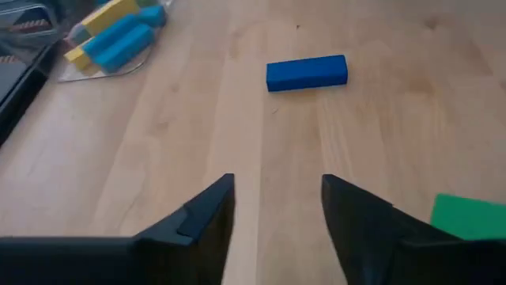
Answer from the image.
Toward the long blue block near [150, 16], the green block near [470, 218] must move in the image in this vertical direction: up.
Vertical direction of the small yellow block near [99, 26] from the green block near [470, 218] in the frame: up
In this photo, the way the small yellow block near [99, 26] must go, left or right, to reach the green block near [470, 218] is right.
Side of the gripper the long blue block near [150, 16] is on (as seen in the image): left
the depth move for the green block near [470, 218] to reach the small yellow block near [99, 26], relative to the camera, is farther
Pushing the long blue block near [150, 16] to the green block near [470, 218] moves it, in depth from the camera, closer
